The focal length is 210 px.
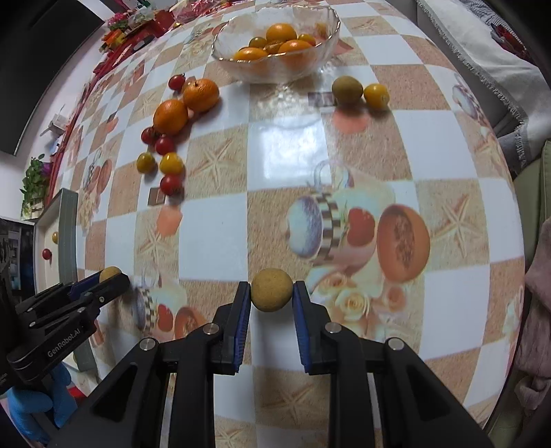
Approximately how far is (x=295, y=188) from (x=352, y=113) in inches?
3.28

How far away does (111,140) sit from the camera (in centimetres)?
23.2

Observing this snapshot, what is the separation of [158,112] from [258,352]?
232 mm

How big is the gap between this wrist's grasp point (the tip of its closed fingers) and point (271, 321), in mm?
26

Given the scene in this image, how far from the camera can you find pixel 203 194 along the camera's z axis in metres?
0.168

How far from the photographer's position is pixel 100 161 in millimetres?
232

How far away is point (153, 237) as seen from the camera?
6.98 inches

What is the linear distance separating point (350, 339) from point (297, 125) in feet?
0.509

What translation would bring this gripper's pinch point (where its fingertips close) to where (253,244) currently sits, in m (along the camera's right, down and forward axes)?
(-0.013, -0.030, 0.022)

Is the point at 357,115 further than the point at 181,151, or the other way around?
the point at 181,151

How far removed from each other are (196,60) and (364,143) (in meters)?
0.259

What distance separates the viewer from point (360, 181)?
137 millimetres

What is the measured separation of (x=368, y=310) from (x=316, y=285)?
0.040 m

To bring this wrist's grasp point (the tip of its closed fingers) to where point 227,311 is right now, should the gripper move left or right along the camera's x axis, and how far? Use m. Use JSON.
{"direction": "left", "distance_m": 0.021}

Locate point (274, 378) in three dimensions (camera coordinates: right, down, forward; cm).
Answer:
(0.3, 10.7, 13.3)

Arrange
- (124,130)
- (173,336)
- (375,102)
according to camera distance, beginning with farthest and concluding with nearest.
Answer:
(124,130), (173,336), (375,102)

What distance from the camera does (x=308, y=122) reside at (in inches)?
6.03

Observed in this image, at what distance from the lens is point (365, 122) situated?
5.53 inches

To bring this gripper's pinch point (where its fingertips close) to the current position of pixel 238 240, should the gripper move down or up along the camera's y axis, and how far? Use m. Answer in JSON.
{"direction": "up", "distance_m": 0.033}

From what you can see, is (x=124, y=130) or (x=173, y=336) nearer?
(x=173, y=336)

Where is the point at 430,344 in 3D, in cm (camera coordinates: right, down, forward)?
(11.4, 7.8, 10.4)

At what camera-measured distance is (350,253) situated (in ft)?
0.435

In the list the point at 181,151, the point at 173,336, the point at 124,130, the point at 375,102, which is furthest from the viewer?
the point at 124,130

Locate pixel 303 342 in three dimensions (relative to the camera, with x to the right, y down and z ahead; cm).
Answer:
(1.3, 4.3, 7.6)

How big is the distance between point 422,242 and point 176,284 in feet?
0.633

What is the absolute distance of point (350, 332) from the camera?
0.232ft
